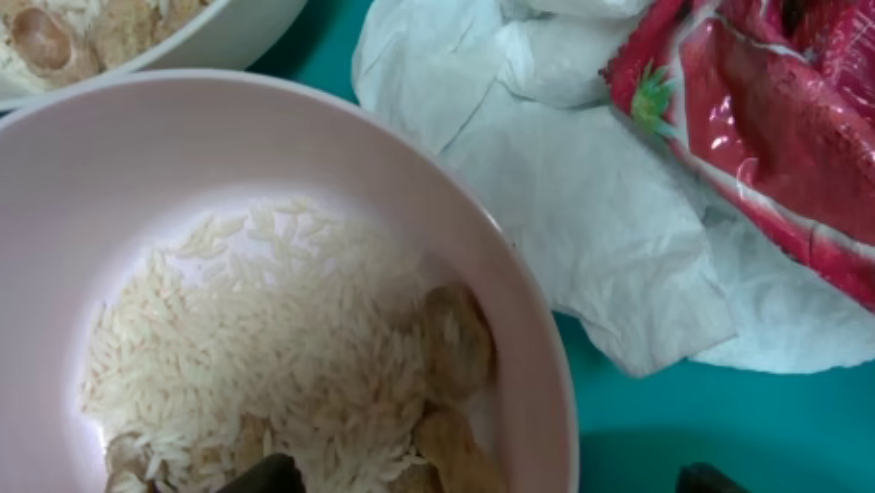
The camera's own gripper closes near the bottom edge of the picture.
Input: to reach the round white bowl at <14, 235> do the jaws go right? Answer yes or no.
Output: No
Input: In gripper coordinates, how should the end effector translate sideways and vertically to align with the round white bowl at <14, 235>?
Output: Left 8.2 centimeters and up 3.0 centimeters
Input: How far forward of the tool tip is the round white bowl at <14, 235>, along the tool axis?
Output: About 2.8 centimeters
